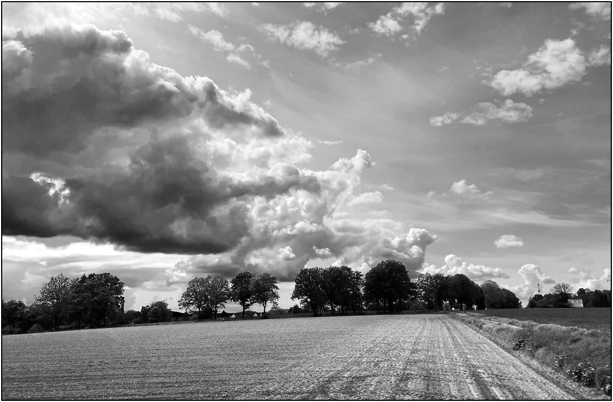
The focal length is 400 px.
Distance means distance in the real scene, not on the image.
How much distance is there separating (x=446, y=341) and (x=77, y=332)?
6080 centimetres

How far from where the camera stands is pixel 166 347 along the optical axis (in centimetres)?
3206

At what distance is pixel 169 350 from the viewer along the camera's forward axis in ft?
96.1

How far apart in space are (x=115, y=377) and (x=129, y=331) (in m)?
52.8

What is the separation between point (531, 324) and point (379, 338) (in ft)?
51.7

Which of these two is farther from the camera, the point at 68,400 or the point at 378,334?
the point at 378,334

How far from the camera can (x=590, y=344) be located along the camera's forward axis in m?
20.2

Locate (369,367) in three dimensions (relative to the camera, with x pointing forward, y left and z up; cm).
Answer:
(1914, -300, -790)

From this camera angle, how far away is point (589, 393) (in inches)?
557

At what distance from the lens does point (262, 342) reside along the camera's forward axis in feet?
109

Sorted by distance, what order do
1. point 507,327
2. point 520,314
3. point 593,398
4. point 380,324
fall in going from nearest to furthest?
point 593,398 → point 507,327 → point 380,324 → point 520,314

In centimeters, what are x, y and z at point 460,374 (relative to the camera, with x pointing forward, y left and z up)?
(1702, -650, -735)

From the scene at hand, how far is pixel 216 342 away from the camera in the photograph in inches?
1373

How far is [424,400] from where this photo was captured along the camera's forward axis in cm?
1314

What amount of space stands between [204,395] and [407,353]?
45.6ft

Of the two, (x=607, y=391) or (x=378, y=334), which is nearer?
(x=607, y=391)

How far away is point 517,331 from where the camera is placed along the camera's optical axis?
3138 cm

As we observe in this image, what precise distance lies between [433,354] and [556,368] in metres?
7.05

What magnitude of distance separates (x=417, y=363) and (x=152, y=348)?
67.6ft

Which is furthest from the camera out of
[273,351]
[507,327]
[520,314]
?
[520,314]

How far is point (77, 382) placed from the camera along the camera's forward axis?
57.3 ft

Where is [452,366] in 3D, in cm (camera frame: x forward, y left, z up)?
(1928, -697, -790)

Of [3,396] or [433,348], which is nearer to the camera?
[3,396]
